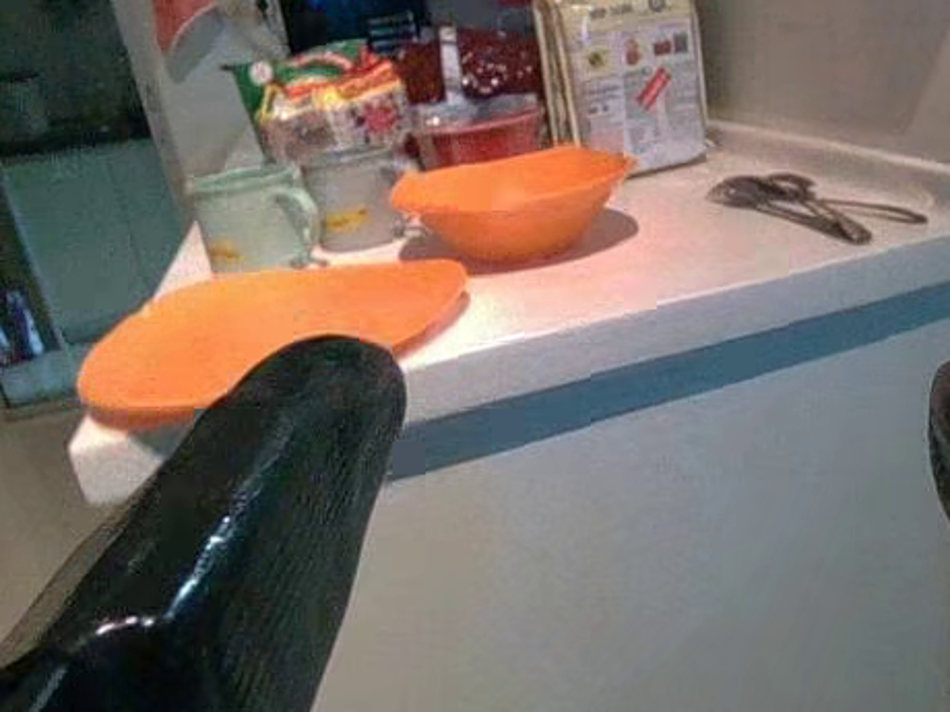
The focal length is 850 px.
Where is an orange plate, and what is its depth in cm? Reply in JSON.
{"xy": [269, 331], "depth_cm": 52.3}
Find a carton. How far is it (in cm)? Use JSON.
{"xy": [632, 52], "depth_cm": 80.7}
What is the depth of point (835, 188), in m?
0.701
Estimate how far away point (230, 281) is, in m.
0.604
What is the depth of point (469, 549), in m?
0.524
